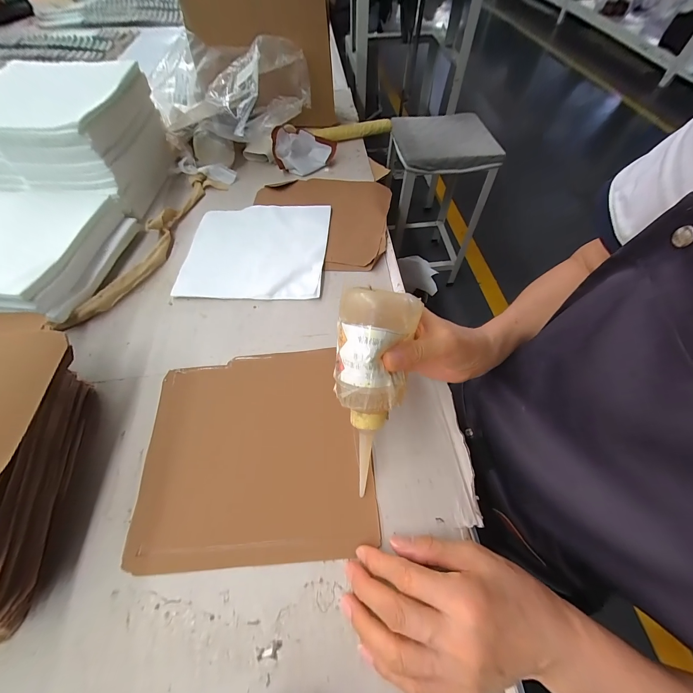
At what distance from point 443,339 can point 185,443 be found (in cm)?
27.7

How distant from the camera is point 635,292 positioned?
0.654 feet

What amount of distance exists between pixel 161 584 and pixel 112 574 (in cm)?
4.5

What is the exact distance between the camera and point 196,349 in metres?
0.356

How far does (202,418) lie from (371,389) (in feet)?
0.683

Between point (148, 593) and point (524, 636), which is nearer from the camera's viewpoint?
point (524, 636)

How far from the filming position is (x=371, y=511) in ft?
0.854

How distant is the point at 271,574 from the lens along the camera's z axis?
0.241 meters

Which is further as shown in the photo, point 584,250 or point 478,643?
point 584,250

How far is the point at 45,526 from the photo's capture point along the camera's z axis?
23.6 centimetres

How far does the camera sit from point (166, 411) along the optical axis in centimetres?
31.9

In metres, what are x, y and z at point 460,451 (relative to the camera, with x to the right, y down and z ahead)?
(0.108, 0.100, 0.278)

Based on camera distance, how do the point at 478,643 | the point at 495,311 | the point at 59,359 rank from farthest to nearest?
the point at 495,311 > the point at 59,359 > the point at 478,643

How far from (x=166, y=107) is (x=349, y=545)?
777 mm

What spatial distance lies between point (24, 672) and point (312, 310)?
38.6 cm

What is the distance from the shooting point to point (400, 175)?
149.7 cm

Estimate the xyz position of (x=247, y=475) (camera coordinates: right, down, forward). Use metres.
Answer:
(-0.097, 0.126, 0.287)

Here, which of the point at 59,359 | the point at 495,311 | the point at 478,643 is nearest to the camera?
the point at 478,643

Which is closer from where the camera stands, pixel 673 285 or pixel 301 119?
pixel 673 285

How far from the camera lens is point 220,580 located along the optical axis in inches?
9.46

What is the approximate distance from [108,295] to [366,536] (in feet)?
1.408

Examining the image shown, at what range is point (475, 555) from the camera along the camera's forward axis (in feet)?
0.723

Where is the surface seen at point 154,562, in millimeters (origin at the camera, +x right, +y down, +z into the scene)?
(-162, 183, 248)
